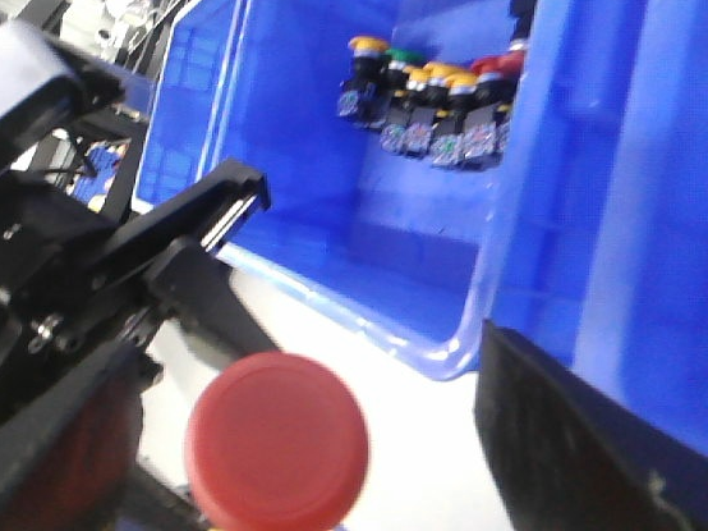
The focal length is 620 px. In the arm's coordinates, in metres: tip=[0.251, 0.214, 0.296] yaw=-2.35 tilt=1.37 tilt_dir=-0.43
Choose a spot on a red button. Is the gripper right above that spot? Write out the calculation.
Red button: at (277, 448)
Where the gripper would land: (359, 395)
Error right in the picture ≈ -0.012 m
Error up in the picture ≈ -0.008 m
Picture right, in the arm's axes = (cos(yaw), sin(yaw)) = (cos(-2.35), sin(-2.35)) = (-0.703, -0.711)
Picture up, in the arm's axes = (-sin(yaw), cos(yaw)) = (0.711, -0.703)
Move = error right · picture right + error up · picture up = -0.012 · (-0.703, -0.711) + (-0.008) · (0.711, -0.703) = (0.003, 0.014) m
New position = tip + move = (0.251, 0.214) + (0.003, 0.014) = (0.254, 0.228) m
Length of the move = √(0.003² + 0.014²) = 0.014 m
Lined up (within 0.02 m)? 0.014 < 0.02, so yes
